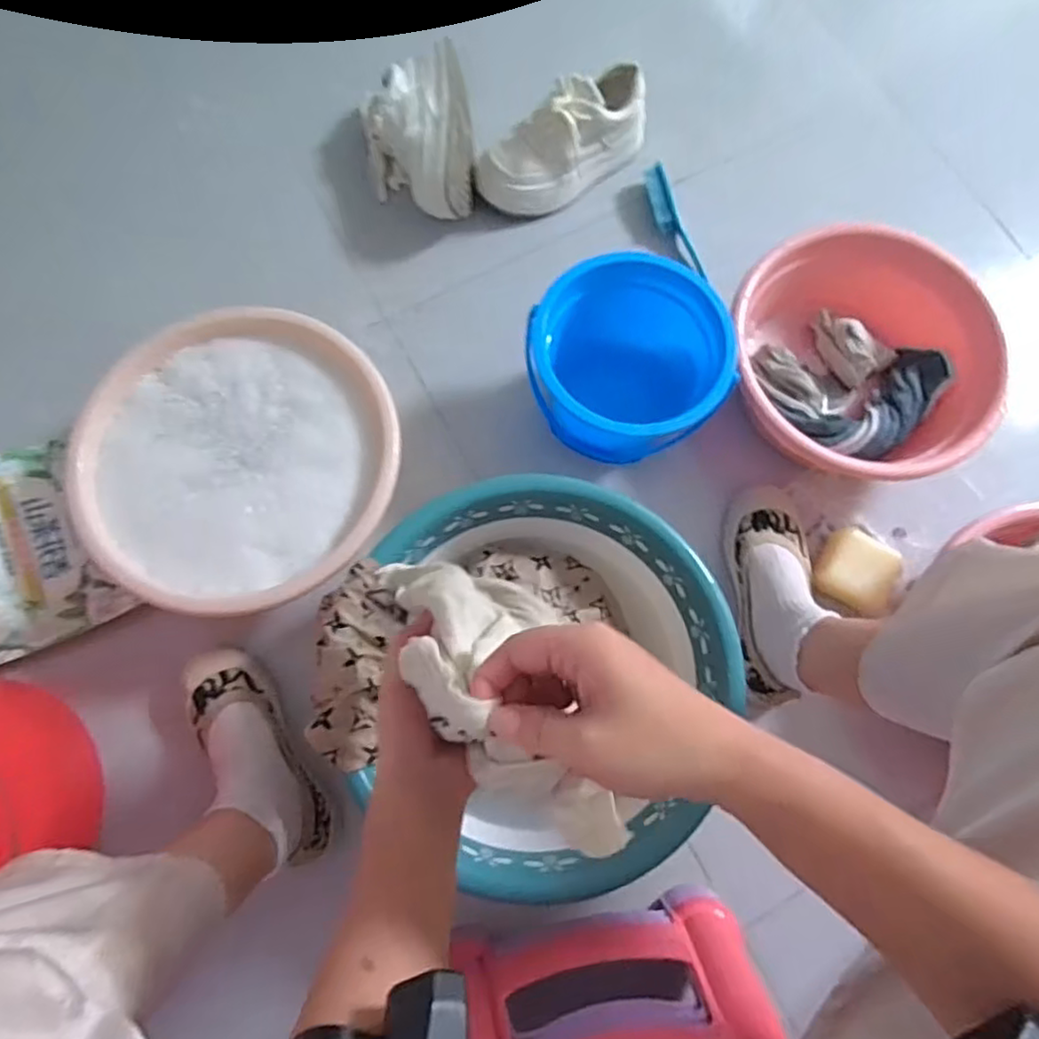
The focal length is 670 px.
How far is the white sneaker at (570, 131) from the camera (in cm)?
84.1
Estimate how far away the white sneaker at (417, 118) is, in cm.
85.0
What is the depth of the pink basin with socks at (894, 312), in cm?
77.7
